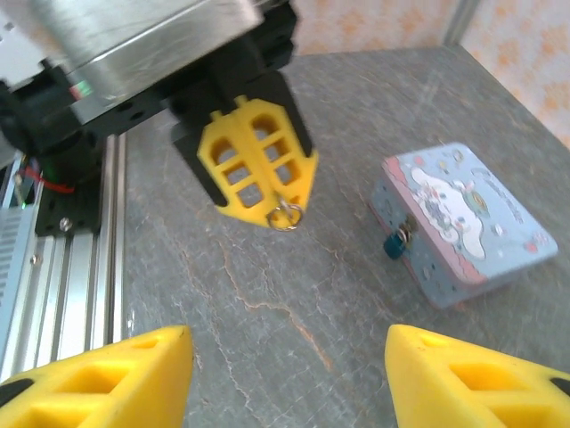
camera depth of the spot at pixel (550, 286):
42.0 centimeters.
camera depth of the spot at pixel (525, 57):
65.6 centimeters.
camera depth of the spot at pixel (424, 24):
77.6 centimeters.
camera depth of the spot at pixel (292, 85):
63.0 centimeters.
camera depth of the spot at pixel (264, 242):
42.7 centimeters.
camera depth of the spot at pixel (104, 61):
7.4 centimeters.
